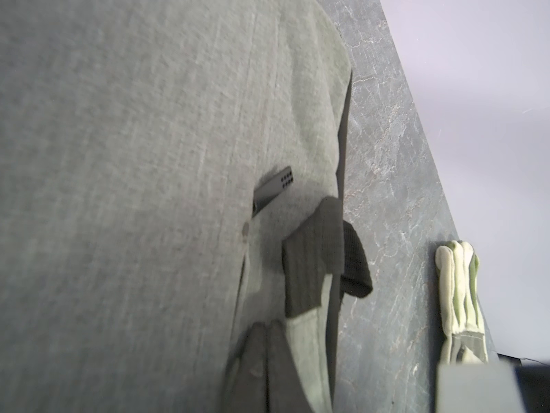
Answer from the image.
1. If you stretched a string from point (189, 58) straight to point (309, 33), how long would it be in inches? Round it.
They're about 4 inches apart.
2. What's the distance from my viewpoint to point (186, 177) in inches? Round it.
Its depth is about 3 inches.
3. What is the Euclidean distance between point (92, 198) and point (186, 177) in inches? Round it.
Just about 1 inch.
